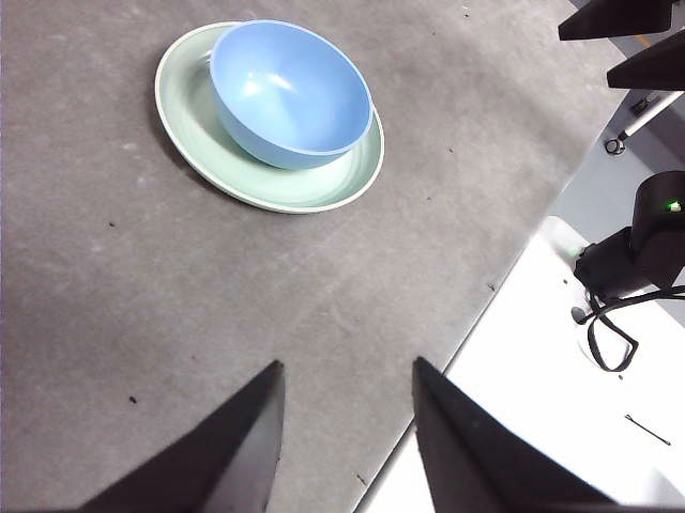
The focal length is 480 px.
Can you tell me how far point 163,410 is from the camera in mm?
303

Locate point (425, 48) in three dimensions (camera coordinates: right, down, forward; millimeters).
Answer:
(92, -257, 600)

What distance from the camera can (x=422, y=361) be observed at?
0.402 feet

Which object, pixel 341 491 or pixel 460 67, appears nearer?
pixel 341 491

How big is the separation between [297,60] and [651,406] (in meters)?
0.477

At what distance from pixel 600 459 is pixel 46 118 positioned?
52.6 centimetres

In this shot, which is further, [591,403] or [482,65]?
[482,65]

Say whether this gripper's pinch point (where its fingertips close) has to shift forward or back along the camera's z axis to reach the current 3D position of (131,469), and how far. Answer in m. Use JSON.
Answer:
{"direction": "forward", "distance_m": 0.160}

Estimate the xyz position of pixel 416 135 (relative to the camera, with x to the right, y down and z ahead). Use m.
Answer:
(0.071, -0.131, 0.523)

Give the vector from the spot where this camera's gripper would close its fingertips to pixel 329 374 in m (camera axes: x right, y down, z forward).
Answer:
(-0.017, 0.058, 0.237)

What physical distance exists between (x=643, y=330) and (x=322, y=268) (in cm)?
37.2

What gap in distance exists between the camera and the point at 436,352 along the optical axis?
408 mm

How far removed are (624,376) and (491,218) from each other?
203mm

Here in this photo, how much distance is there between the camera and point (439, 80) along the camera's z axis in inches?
22.95

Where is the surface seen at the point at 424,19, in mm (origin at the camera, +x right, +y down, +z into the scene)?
(95, -306, 629)

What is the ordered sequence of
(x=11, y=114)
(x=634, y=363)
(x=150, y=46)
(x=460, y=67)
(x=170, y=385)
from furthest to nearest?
(x=460, y=67), (x=634, y=363), (x=150, y=46), (x=11, y=114), (x=170, y=385)

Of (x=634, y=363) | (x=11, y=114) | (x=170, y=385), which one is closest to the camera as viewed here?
(x=170, y=385)

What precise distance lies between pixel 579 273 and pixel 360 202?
9.95 inches

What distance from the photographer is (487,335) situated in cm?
43.7

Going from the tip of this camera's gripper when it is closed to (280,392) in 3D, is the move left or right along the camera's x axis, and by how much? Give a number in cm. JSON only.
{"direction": "left", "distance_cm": 1.7}

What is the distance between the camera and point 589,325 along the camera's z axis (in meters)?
0.495

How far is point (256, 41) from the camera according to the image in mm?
411

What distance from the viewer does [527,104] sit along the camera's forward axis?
64.1 cm

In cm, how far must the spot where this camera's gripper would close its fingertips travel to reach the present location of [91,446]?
23.0

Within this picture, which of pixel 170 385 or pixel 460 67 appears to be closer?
pixel 170 385

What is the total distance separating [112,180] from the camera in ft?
1.166
